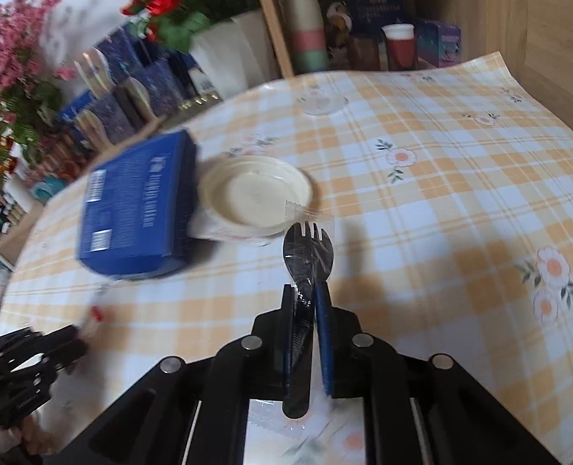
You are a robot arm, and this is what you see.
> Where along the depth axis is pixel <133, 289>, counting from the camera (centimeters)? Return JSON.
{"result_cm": 21.9}
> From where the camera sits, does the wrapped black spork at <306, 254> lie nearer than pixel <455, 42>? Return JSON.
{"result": true}
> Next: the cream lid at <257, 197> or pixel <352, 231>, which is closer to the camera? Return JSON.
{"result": "pixel <352, 231>"}
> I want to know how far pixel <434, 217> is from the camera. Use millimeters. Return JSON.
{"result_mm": 181}
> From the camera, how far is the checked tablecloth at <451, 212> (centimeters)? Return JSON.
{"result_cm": 17.9}
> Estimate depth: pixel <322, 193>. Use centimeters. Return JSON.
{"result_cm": 23.0}
